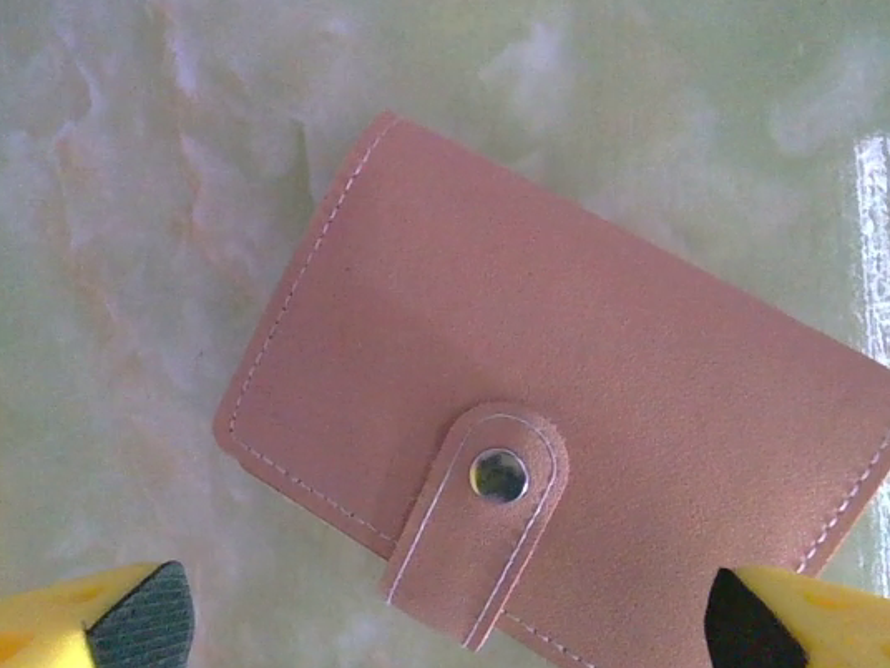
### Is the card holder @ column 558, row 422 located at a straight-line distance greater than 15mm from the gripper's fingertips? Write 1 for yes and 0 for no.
1

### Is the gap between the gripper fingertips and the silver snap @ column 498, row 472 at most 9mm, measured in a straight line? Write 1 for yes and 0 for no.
0

